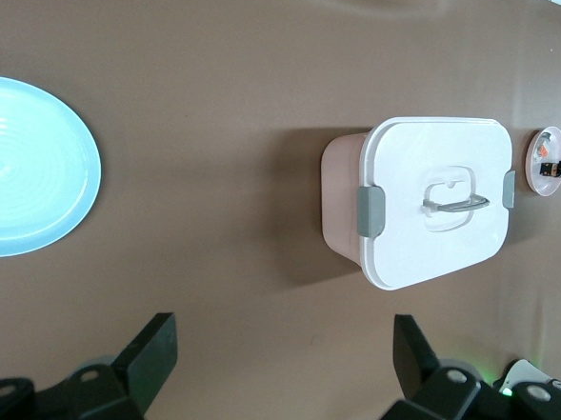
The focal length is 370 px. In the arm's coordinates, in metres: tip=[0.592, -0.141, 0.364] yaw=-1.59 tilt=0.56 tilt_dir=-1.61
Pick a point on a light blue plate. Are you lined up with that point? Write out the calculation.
Light blue plate: pixel (50, 155)
Where the gripper would land: (149, 222)
Offset right in the picture ≈ -0.101 m
Offset up in the picture ≈ 0.086 m
Picture right, in the arm's axes = (cos(yaw), sin(yaw)) = (cos(-1.59), sin(-1.59)) = (-0.019, -1.000)
Picture up, in the arm's axes = (-sin(yaw), cos(yaw)) = (1.000, -0.019)
Move = offset right × picture right + offset up × picture up = -0.101 × (-0.019, -1.000) + 0.086 × (1.000, -0.019) = (0.088, 0.099) m
New position = tip + move = (0.592, -0.141) + (0.088, 0.099) = (0.680, -0.042) m
Length of the move = √(0.088² + 0.099²) = 0.132 m
Lined up (within 0.02 m)? 0.132 ≥ 0.02, so no
